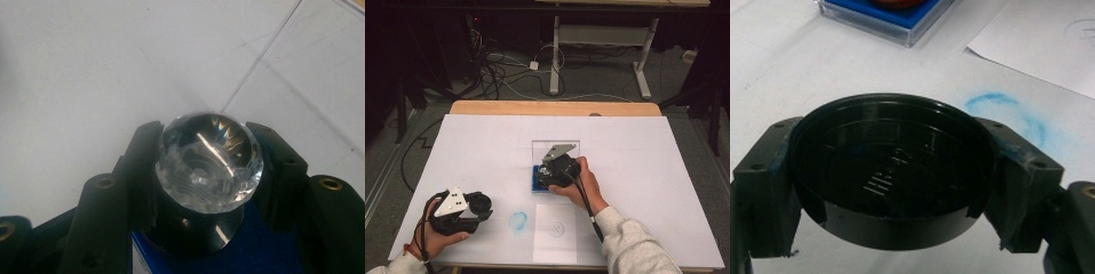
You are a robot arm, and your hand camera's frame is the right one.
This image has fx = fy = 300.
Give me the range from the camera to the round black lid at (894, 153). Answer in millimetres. Close to 107 millimetres.
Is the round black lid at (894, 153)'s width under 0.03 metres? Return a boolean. false
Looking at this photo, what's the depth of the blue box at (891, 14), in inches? I'd estimate 8 inches.
